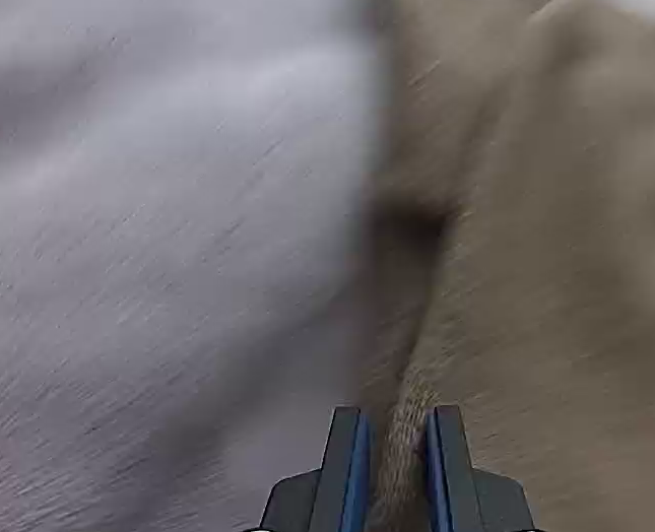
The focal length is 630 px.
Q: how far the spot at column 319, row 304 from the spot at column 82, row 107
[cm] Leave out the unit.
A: 6.8
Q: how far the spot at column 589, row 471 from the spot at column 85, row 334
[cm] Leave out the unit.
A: 12.3
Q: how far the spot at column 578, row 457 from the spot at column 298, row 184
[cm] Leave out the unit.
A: 9.7
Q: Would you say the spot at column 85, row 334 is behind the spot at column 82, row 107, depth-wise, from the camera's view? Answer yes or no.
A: No
